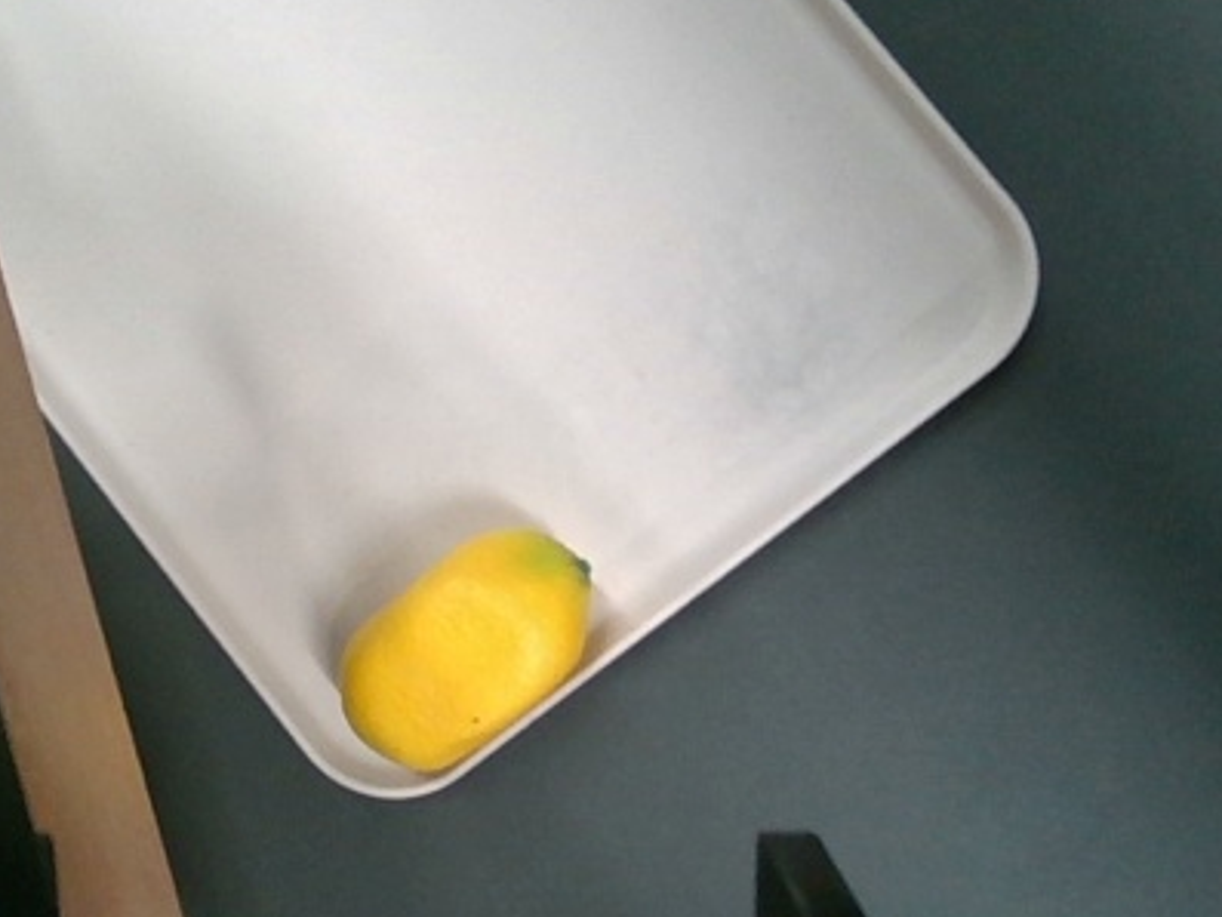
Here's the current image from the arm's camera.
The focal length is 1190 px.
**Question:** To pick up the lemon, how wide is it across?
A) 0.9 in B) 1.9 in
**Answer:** B

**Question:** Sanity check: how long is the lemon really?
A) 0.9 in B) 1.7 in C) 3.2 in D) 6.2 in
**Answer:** C

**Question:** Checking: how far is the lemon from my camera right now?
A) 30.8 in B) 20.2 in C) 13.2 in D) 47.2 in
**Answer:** C

